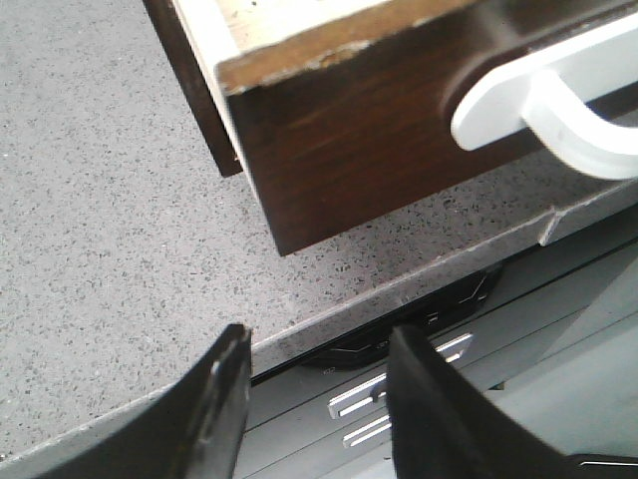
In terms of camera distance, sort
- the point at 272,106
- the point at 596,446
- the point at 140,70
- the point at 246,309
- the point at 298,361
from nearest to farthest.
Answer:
the point at 272,106, the point at 246,309, the point at 298,361, the point at 140,70, the point at 596,446

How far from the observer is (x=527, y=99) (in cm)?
12.3

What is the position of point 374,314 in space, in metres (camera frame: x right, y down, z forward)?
(0.033, 0.057, 0.295)

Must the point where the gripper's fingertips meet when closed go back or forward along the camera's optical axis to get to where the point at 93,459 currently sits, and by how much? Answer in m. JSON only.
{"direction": "back", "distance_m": 0.053}

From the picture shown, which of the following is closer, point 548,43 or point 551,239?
point 548,43

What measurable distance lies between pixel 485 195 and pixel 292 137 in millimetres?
211

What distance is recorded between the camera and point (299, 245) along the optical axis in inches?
6.30

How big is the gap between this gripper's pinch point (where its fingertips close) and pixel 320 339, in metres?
0.175

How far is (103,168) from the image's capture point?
1.100ft

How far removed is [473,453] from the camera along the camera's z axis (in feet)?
0.219

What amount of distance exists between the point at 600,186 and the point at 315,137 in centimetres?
24.1

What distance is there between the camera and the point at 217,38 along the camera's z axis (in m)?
0.116

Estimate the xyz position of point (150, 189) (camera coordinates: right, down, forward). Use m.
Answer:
(-0.111, -0.020, 0.322)

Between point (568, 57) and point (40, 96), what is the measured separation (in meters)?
0.382

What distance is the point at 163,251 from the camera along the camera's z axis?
0.297 metres

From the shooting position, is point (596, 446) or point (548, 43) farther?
point (596, 446)

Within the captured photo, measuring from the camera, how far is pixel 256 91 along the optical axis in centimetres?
9.7

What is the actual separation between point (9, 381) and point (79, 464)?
248 mm

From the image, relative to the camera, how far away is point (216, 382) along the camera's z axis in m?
0.085

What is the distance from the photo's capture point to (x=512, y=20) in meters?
0.109

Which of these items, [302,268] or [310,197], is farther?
[302,268]

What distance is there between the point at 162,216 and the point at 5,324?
10.5cm

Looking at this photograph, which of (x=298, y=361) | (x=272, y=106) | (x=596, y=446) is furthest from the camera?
(x=596, y=446)

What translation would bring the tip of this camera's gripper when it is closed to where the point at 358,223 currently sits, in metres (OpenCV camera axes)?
(0.013, -0.032, 0.043)

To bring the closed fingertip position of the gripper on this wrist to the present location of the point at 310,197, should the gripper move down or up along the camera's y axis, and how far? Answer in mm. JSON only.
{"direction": "up", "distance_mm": 39}

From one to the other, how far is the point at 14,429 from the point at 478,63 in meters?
0.274

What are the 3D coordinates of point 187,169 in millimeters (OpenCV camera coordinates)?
(-88, -34, 328)
